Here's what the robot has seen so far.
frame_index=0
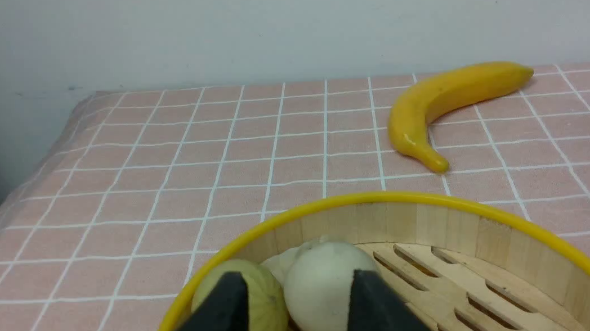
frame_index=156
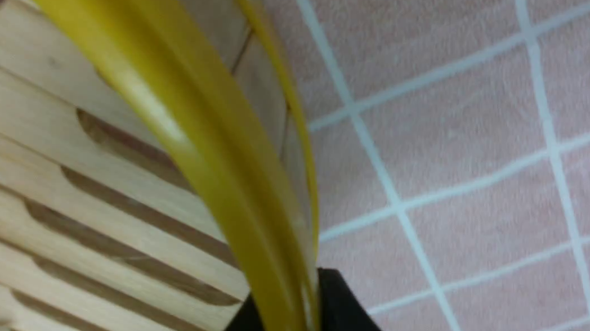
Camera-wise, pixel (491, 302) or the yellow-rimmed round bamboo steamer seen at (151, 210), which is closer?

The yellow-rimmed round bamboo steamer seen at (151, 210)

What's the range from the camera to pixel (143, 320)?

~124 mm

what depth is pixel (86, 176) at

~106 mm

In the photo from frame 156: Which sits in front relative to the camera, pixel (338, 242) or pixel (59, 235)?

Pixel (59, 235)

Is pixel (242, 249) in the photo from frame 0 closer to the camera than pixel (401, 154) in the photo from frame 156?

No

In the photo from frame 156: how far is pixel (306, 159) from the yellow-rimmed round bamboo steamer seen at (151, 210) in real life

~41 mm

